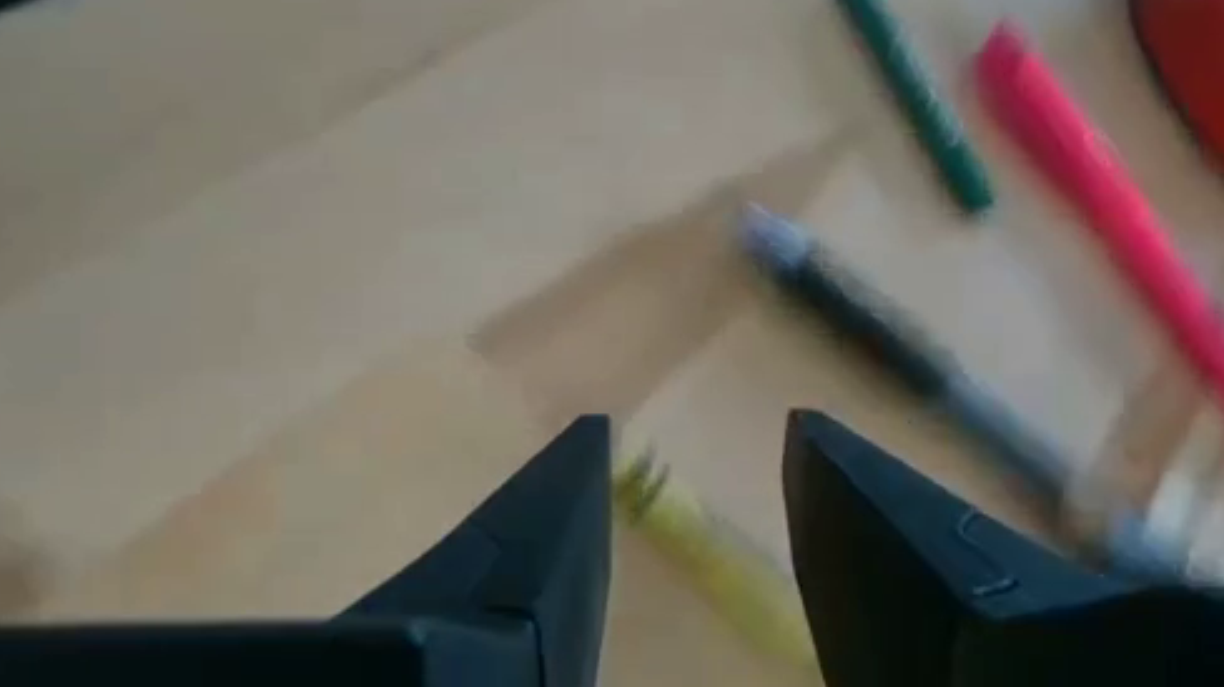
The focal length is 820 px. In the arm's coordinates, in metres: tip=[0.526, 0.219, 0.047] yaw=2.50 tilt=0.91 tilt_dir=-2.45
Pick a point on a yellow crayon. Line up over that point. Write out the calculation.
Yellow crayon: pixel (708, 560)
Going straight down, the gripper lands at: (620, 515)
Offset right in the image ≈ 0.016 m
Offset up in the image ≈ -0.007 m
Image right, in the arm's axes = (cos(yaw), sin(yaw)) = (cos(2.50), sin(2.50)) = (-0.801, 0.598)
Image up, in the arm's axes = (-sin(yaw), cos(yaw)) = (-0.598, -0.801)
Move = offset right · image right + offset up · image up = 0.016 · (-0.801, 0.598) + (-0.007) · (-0.598, -0.801) = (-0.009, 0.015) m
Goal = tip + move = (0.526, 0.219) + (-0.009, 0.015) = (0.517, 0.234) m
Length of the move = √((-0.009)² + 0.015²) = 0.017 m
Lined up to begin with (within 0.02 m)? 0.017 < 0.02, so yes
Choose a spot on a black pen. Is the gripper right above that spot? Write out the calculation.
Black pen: pixel (906, 364)
Going straight down, the gripper lands at: (620, 515)
Offset right in the image ≈ 0.060 m
Offset up in the image ≈ 0.033 m
Image right, in the arm's axes = (cos(yaw), sin(yaw)) = (cos(2.50), sin(2.50)) = (-0.801, 0.598)
Image up, in the arm's axes = (-sin(yaw), cos(yaw)) = (-0.598, -0.801)
Move = offset right · image right + offset up · image up = 0.060 · (-0.801, 0.598) + 0.033 · (-0.598, -0.801) = (-0.068, 0.009) m
Goal = tip + move = (0.526, 0.219) + (-0.068, 0.009) = (0.458, 0.228) m
Length of the move = √((-0.068)² + 0.009²) = 0.069 m
Lined up (within 0.02 m)? 0.069 ≥ 0.02, so no
